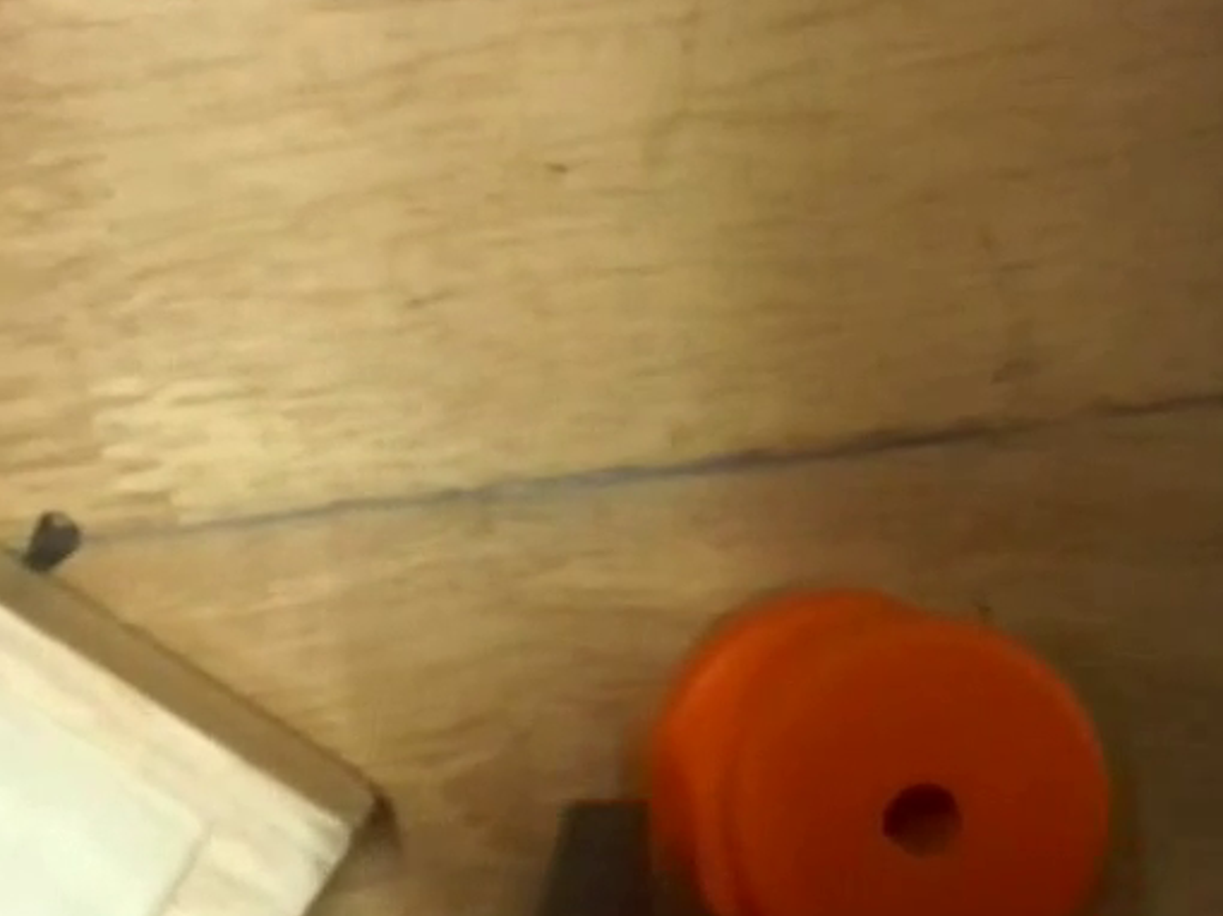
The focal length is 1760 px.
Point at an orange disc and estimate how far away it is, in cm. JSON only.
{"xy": [876, 797], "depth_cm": 16.4}
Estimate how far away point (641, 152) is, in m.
0.171
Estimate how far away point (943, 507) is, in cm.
18.0
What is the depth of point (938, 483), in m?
0.180
